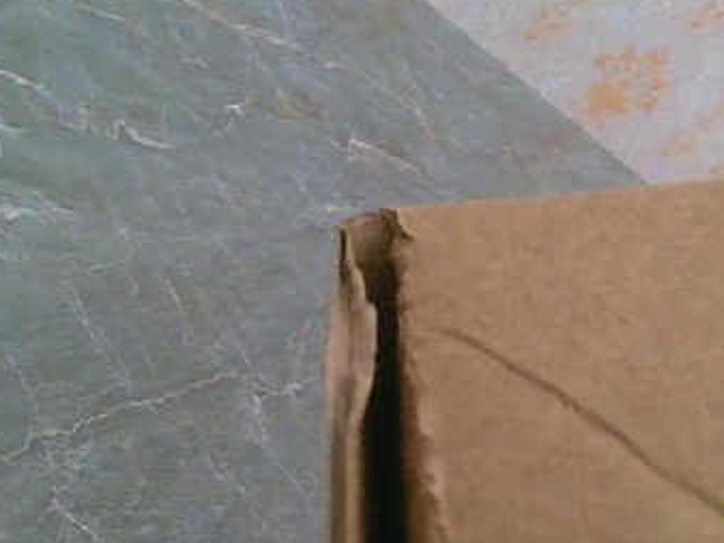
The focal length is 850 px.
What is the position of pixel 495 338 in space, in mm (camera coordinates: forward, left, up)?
(70, -11, -6)

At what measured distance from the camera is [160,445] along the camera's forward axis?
155mm

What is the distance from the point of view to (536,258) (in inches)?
3.02

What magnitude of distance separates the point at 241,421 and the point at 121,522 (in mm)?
39

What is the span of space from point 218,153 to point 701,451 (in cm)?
18.0

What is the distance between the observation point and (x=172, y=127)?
0.711 feet

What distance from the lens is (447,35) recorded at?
0.422m

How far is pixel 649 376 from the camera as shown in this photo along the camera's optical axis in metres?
0.066

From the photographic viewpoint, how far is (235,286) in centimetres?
19.8

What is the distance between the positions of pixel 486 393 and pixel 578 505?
0.012 metres

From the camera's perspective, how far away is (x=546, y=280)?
7.5 cm

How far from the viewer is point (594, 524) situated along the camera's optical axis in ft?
0.189

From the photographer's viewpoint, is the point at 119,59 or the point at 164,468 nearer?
the point at 164,468

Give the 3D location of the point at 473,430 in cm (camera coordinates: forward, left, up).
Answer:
(6.3, -0.9, -1.2)

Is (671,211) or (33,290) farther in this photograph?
(33,290)

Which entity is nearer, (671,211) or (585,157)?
(671,211)

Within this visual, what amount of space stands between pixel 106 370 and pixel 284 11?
0.183 m
